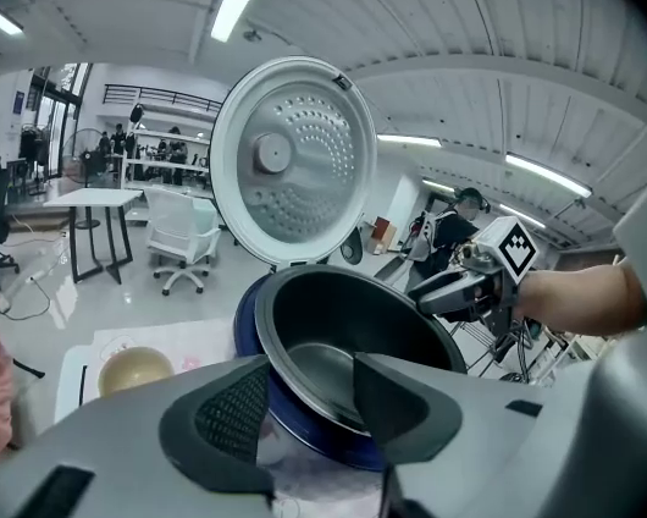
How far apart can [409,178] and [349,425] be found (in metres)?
5.588

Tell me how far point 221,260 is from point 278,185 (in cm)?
224.4

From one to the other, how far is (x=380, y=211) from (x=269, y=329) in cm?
524.6

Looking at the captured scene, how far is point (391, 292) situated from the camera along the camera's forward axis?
10.94 inches

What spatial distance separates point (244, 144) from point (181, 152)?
11.429ft

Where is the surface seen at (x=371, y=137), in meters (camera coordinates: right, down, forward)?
(0.080, -0.196, 0.268)

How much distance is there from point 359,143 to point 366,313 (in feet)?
0.886

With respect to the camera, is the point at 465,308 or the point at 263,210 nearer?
the point at 263,210

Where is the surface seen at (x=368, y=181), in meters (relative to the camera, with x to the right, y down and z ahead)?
(0.081, -0.138, 0.316)

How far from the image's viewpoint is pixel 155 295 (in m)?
1.203

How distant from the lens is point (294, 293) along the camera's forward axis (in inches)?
8.50

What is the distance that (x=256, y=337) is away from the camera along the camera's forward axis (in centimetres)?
11.3

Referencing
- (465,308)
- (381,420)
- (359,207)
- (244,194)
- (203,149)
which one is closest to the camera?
(381,420)

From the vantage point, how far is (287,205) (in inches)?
8.97

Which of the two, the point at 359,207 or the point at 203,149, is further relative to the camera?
the point at 203,149

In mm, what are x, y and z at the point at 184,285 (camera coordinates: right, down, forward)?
(-1307, 244, 1469)

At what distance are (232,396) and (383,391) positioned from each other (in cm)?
6.5

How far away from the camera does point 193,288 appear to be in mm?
1477

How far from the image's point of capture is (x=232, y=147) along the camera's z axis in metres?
0.144

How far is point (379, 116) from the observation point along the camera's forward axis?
294.1 cm

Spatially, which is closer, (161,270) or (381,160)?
(161,270)

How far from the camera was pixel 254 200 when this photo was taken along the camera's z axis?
0.632ft

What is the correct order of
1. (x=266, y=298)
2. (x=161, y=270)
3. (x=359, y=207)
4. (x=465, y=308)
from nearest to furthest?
(x=266, y=298)
(x=465, y=308)
(x=359, y=207)
(x=161, y=270)
